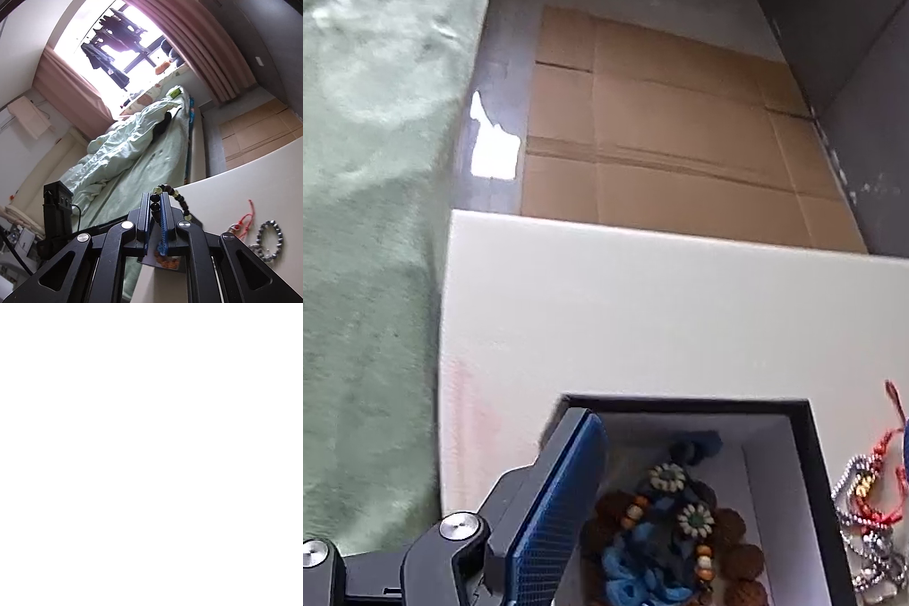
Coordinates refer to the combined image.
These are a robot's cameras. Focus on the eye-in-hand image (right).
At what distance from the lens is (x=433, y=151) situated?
12.48 inches

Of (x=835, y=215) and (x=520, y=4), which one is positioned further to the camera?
(x=520, y=4)

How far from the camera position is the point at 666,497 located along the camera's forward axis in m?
0.203

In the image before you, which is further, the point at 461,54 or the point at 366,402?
the point at 461,54

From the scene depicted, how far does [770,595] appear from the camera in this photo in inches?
8.49

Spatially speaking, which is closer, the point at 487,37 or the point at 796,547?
the point at 796,547

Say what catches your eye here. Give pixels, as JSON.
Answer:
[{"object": "red braided cord", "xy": [887, 456]}, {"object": "silvery bead chain", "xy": [859, 532]}]

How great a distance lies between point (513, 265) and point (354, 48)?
0.215 m

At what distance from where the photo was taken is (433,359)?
0.254m

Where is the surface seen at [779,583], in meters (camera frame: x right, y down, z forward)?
(0.069, 0.125, 0.212)

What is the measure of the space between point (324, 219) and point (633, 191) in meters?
0.722

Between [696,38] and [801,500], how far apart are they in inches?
51.33

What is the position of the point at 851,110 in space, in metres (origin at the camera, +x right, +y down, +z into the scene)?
(0.528, -0.430, 1.077)

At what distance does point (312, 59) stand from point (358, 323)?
0.205m

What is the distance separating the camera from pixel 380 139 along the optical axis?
0.299 meters

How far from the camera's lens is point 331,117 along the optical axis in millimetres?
295

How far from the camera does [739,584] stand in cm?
20.6

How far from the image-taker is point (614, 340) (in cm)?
27.2
